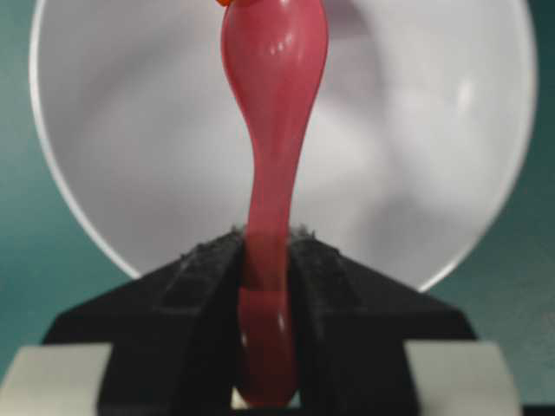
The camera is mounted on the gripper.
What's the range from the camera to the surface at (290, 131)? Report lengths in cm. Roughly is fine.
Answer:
Approx. 16 cm
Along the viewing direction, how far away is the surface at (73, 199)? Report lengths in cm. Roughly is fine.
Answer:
Approx. 18 cm
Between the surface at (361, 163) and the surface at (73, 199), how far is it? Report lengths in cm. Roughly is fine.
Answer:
Approx. 10 cm
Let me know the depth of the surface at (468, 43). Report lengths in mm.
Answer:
Approx. 160 mm
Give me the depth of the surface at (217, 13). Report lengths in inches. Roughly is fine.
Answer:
Approx. 8 in
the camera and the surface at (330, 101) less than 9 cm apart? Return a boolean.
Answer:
False
